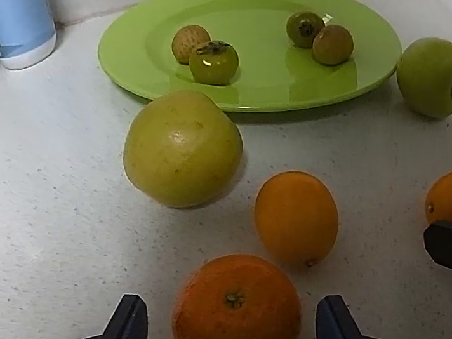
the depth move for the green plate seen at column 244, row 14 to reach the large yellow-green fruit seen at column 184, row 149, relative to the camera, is closer
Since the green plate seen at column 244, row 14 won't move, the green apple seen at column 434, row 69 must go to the left in the image to meet it.
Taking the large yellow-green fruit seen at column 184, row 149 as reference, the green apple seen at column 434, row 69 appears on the right side in the photo.
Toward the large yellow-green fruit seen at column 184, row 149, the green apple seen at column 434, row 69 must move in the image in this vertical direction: down.
